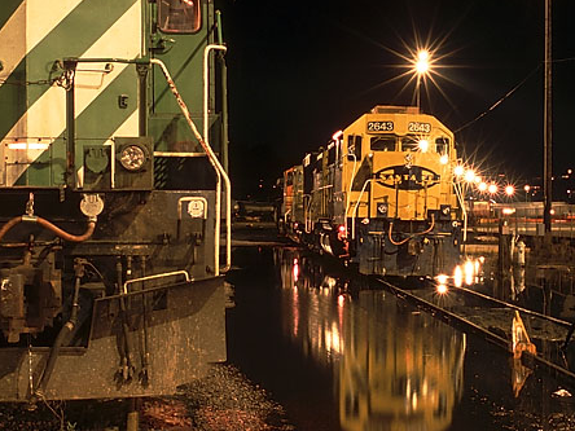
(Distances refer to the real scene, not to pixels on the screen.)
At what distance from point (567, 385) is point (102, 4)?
19.0 ft

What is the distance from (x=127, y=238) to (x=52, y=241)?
21.2 inches

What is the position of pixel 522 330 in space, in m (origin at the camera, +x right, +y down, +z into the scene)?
(2.81, 1.37, 9.63)

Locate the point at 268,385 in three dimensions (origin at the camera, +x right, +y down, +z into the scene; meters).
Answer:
(-0.19, 1.73, 8.26)

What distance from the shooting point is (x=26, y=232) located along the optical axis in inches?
230

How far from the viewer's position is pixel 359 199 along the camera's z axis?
17734 millimetres

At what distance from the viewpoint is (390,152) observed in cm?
1838

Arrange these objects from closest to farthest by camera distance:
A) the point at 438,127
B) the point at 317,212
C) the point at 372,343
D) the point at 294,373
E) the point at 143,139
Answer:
the point at 143,139
the point at 294,373
the point at 372,343
the point at 438,127
the point at 317,212

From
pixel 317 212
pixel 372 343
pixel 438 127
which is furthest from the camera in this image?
pixel 317 212

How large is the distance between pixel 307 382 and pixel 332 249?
43.4ft

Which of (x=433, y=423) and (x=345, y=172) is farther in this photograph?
(x=345, y=172)

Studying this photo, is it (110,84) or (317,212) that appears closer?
(110,84)

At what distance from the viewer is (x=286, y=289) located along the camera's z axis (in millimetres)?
17321

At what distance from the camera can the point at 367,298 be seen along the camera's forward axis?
1577 cm

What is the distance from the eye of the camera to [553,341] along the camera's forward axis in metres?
10.7

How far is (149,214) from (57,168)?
81 centimetres

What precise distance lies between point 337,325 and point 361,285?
20.2 feet

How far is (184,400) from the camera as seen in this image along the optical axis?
7.47 metres

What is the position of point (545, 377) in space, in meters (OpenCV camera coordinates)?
(2.74, 1.72, 8.58)

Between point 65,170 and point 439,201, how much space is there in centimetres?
1274

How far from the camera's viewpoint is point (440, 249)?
57.5ft

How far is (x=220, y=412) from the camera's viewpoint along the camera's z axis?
709cm
